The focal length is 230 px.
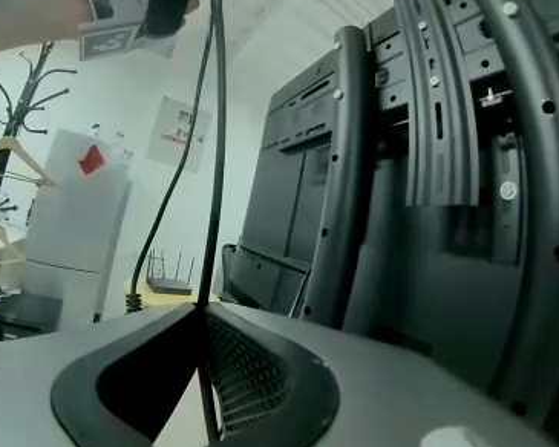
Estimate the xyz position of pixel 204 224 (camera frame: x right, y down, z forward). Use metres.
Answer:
(-0.630, 0.015, 1.904)

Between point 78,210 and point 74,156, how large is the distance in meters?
0.330

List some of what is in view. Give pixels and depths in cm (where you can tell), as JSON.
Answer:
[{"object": "cable", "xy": [219, 112]}, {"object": "screen stand", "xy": [346, 189], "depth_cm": 27.0}]

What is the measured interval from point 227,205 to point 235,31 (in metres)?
1.621

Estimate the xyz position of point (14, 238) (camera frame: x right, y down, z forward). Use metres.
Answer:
(-1.566, 0.157, 0.813)

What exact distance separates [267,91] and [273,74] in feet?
0.698

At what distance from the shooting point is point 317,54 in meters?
1.914

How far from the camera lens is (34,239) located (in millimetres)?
823

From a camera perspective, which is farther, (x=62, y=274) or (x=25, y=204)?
(x=25, y=204)

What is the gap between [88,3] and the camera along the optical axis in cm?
9.4

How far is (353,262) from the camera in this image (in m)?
0.271

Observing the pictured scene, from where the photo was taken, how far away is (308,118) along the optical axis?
418 millimetres

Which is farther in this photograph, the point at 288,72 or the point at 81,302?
the point at 288,72

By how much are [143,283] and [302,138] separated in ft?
3.990

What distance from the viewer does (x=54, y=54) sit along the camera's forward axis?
1036 millimetres

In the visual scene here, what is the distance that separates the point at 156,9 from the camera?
148mm

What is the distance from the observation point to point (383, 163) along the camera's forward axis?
1.100 feet

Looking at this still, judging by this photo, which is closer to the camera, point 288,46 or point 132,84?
point 132,84
